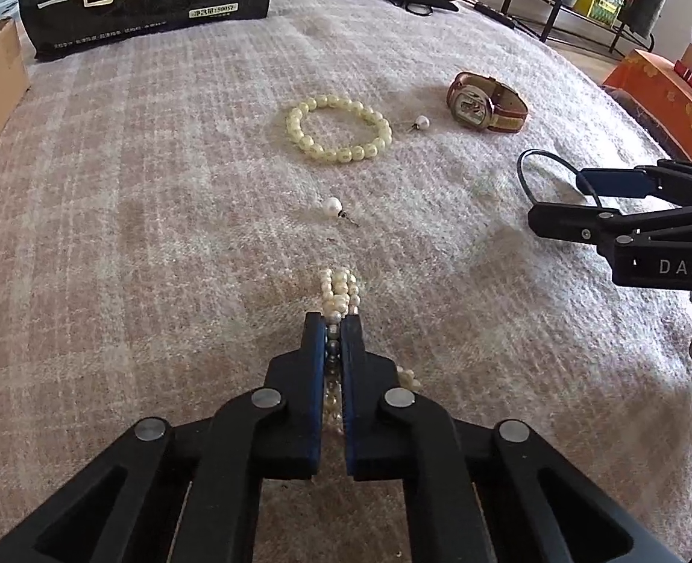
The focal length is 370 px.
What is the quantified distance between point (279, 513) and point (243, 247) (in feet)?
0.334

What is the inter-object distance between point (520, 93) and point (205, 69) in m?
0.261

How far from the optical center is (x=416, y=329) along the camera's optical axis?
14.2 cm

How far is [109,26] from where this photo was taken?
0.210 meters

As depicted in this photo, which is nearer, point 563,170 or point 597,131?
point 563,170

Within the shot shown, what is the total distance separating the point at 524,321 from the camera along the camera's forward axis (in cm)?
15.3

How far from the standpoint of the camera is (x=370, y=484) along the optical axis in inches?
4.32

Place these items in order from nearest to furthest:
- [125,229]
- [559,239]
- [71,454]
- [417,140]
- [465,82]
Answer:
[71,454]
[125,229]
[559,239]
[417,140]
[465,82]

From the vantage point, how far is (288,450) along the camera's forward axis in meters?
0.070

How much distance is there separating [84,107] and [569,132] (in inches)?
14.50

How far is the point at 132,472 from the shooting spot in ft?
0.181

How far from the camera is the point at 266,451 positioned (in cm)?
6.9

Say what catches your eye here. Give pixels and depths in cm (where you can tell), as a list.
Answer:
- white pearl necklace (340, 291)
- bangle (526, 164)
- pink checked blanket (146, 273): 13.2 cm

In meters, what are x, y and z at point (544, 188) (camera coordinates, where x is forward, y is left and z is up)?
(0.204, -0.125, 0.054)

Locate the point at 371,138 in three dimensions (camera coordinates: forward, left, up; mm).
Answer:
(198, -15, 80)

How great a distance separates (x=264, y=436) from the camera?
0.237 ft

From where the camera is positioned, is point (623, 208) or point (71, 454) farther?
point (623, 208)

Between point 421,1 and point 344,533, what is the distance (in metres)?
0.519
